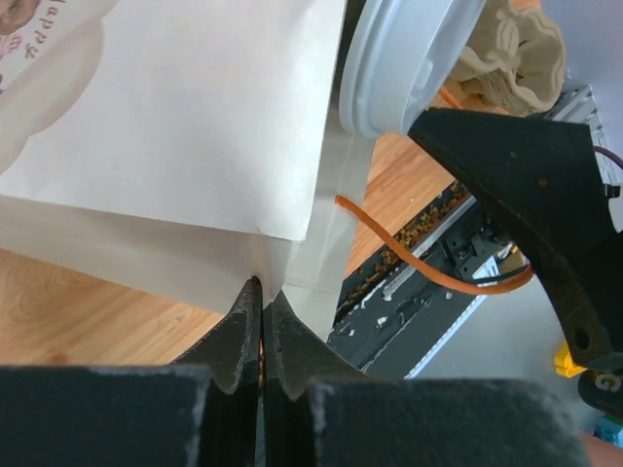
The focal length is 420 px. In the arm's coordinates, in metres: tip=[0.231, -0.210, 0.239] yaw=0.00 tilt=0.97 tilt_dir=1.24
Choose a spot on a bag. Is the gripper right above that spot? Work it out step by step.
Bag: at (138, 117)
Going straight down, the gripper lands at: (143, 257)
Offset right in the image ≈ -0.046 m
Offset up in the image ≈ 0.049 m
Image right, in the arm's axes = (cos(yaw), sin(yaw)) = (cos(0.00), sin(0.00)) = (1.000, 0.000)
Image up, in the arm's axes = (-sin(yaw), cos(yaw)) = (0.000, 1.000)
Move = offset right × image right + offset up × image up = -0.046 × (1.000, 0.000) + 0.049 × (0.000, 1.000) = (-0.046, 0.049) m
Goal = tip + move = (0.231, -0.210) + (-0.046, 0.049) = (0.185, -0.161) m
Length of the move = √((-0.046)² + 0.049²) = 0.067 m
Lined up (within 0.02 m)? 0.067 ≥ 0.02, so no
